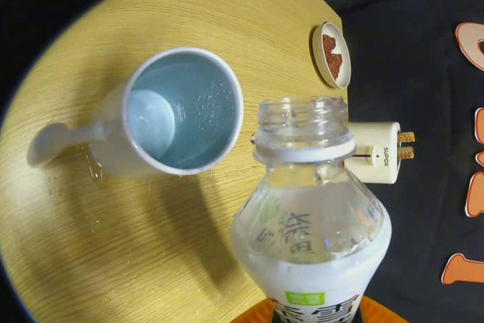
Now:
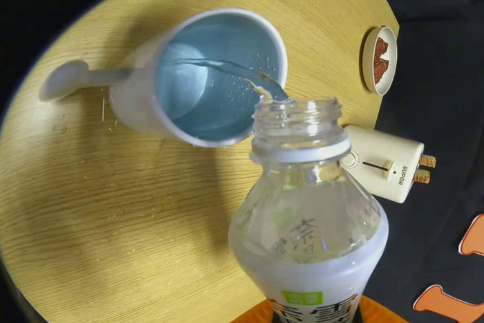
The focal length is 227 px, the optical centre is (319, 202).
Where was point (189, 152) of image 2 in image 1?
[178, 188]
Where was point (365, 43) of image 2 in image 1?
[312, 43]
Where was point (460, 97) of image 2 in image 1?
[417, 70]
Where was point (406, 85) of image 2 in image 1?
[364, 73]
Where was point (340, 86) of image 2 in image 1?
[301, 89]
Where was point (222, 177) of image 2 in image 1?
[218, 201]
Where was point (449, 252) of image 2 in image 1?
[457, 218]
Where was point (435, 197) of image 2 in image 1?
[425, 169]
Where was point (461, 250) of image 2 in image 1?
[469, 213]
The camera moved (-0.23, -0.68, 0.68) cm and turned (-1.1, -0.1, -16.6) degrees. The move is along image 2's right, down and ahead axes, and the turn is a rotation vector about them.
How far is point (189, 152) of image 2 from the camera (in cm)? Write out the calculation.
In image 1: (178, 188)
Lens distortion: too large to triangulate
Estimated depth ~ 18.6 cm
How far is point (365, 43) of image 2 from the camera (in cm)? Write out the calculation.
In image 1: (312, 43)
Lens distortion: too large to triangulate
Estimated depth ~ 33.9 cm
